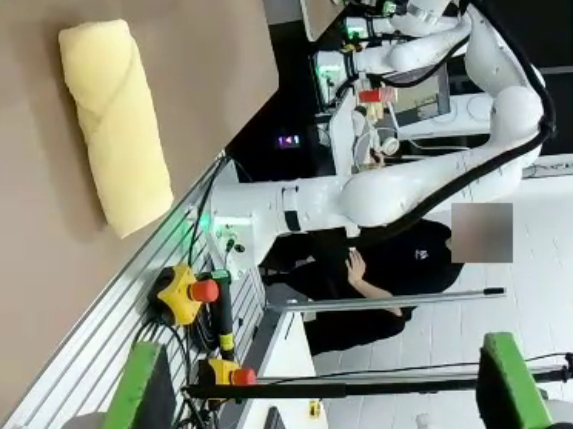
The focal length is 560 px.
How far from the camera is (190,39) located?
0.81m

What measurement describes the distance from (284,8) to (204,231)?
2072mm

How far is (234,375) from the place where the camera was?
3.440ft

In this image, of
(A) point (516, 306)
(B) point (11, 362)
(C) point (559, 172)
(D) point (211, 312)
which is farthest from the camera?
(C) point (559, 172)

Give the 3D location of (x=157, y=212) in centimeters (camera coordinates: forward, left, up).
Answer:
(57.1, 13.4, 0.1)

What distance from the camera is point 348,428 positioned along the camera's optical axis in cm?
262.0

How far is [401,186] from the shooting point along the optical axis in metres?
1.02

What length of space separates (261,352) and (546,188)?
3.71 metres

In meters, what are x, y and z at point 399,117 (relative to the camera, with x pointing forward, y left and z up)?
(3.169, -0.655, 0.563)

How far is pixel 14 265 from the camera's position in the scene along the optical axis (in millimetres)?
453

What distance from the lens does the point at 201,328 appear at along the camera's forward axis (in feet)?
3.42

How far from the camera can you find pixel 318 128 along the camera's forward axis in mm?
2155

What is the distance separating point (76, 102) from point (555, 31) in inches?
176.64

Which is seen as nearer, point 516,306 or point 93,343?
point 93,343

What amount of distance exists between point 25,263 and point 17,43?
20.2cm

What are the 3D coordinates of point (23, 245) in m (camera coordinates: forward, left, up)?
(0.465, 0.236, -0.029)

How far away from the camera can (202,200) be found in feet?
3.66

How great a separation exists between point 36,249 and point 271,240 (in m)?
0.73

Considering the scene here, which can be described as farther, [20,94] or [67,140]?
[67,140]

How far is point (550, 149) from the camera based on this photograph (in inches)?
179.87

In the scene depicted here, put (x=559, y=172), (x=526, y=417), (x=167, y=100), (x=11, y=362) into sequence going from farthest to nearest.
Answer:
(x=559, y=172) → (x=167, y=100) → (x=11, y=362) → (x=526, y=417)

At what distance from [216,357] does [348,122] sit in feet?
5.01
